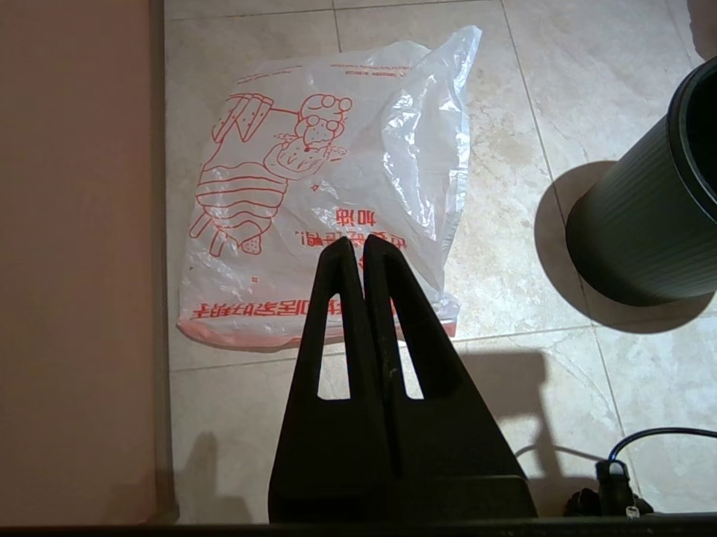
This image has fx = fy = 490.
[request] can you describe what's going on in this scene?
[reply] a black two-fingered gripper is pointing out over a pale tiled floor, with a whitish plastic bag with red printing lying flat in front of it. there's a dark ribbed bin off to the right and a black cable near the bottom right corner. a plain brownish-pink surface runs down the left side.
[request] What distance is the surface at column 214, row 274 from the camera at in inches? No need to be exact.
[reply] 27 inches.
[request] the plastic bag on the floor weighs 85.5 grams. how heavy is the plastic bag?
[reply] the plastic bag weighs 85.5 grams.
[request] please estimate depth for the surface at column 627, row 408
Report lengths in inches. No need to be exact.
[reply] 28 inches.
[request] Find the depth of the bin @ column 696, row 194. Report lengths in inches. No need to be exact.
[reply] 20 inches.
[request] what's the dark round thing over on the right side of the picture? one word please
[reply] bin
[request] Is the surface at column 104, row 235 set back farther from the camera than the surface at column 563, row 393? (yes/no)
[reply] No.
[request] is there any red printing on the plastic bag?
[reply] yes, a red drawing and writing
